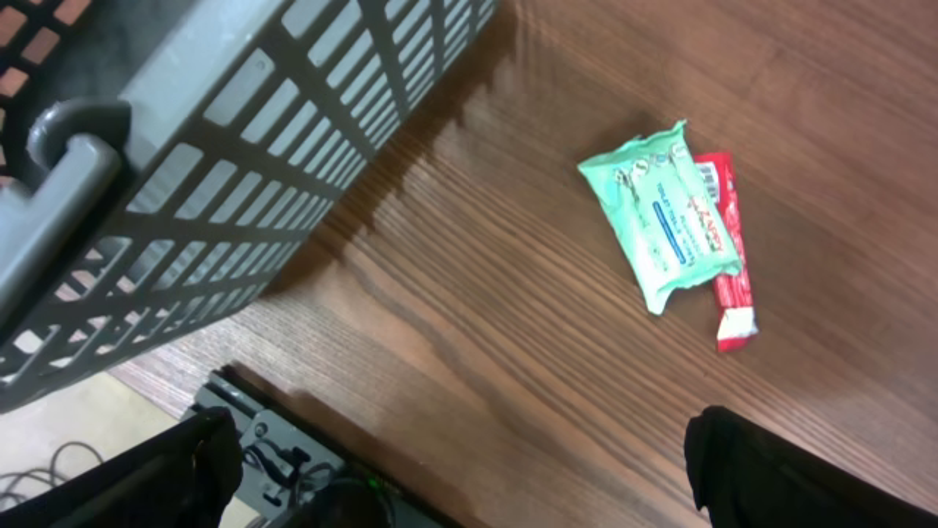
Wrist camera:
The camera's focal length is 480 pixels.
Q: Left or right: where is the red packet @ (737, 330) relative to the jaws?
A: Right.
Q: Aligning with the grey plastic lattice basket @ (194, 182). Lateral correction? Vertical correction? Round it.
A: Left: 9 cm, then up: 3 cm.
Q: Is the red packet @ (737, 330) beyond where the jaws end up after a 50 cm advance along their pointing direction?
A: No.
Q: From where this photo was taken, how far away is the grey plastic lattice basket @ (194, 182)? Round it.
A: Approx. 16 cm.
